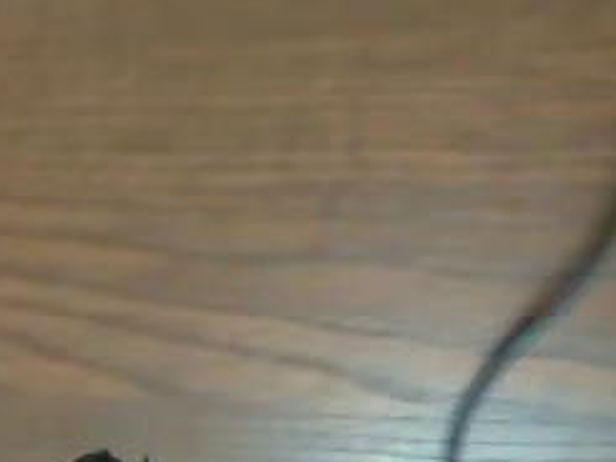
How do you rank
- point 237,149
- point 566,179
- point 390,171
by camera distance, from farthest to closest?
1. point 237,149
2. point 390,171
3. point 566,179

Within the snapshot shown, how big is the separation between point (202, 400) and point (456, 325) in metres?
0.10

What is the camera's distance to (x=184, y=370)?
309mm

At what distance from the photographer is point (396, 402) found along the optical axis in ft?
0.92

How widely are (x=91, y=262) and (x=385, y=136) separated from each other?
0.401ft

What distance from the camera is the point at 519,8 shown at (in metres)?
0.25

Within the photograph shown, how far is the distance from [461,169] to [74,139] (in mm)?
146

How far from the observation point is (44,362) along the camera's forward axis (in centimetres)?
33.2

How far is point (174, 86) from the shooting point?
0.988ft

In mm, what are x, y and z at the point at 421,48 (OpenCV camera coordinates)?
(38, -60, 265)

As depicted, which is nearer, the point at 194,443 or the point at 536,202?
the point at 536,202

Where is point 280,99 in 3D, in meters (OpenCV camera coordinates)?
(-0.008, -0.046, 0.286)

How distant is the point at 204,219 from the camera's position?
30.1 centimetres

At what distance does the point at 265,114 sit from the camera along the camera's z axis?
0.29 metres

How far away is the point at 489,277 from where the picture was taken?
263 millimetres

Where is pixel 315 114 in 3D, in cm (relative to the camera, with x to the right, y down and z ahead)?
(0.4, -4.0, 28.2)

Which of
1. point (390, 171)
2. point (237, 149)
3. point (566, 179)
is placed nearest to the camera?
point (566, 179)

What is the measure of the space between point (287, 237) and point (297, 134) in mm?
36

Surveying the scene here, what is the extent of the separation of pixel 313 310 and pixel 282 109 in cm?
7.0

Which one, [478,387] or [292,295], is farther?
[292,295]

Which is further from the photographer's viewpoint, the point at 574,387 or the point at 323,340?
the point at 323,340

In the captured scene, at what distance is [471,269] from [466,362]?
0.102 feet

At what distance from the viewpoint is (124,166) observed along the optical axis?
0.31 meters
